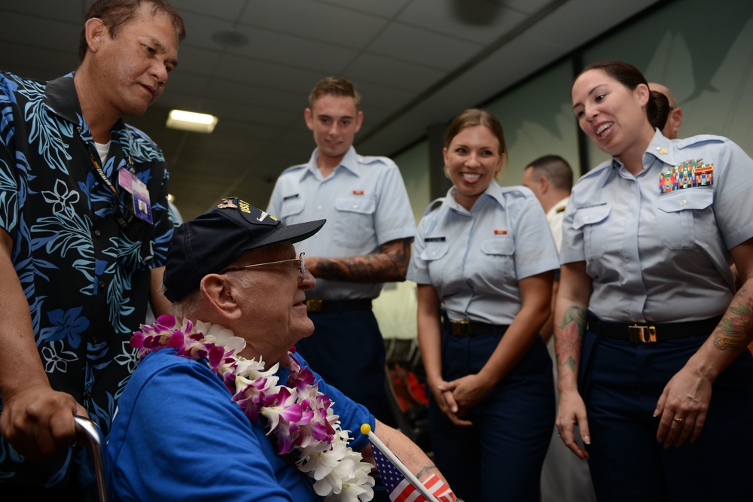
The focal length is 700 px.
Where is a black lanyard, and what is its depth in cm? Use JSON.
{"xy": [114, 191], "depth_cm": 145.7}
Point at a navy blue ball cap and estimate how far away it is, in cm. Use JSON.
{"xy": [223, 242], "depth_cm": 117.6}
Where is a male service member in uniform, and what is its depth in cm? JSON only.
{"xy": [346, 242], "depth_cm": 212.7}
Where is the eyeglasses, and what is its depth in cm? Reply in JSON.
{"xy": [275, 263], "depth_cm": 122.3}
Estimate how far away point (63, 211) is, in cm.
134.3
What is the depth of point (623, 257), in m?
1.58
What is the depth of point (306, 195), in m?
2.22
